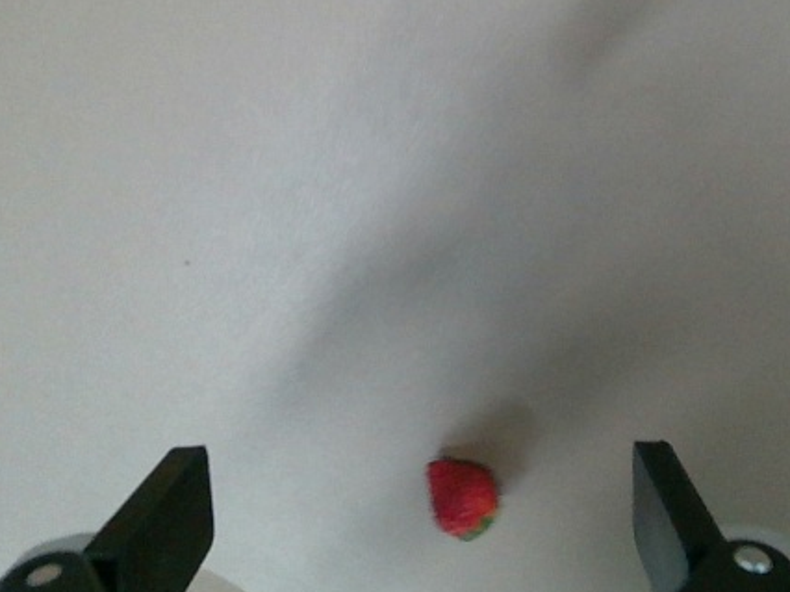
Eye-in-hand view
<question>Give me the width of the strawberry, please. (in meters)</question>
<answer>Roughly 0.033 meters.</answer>
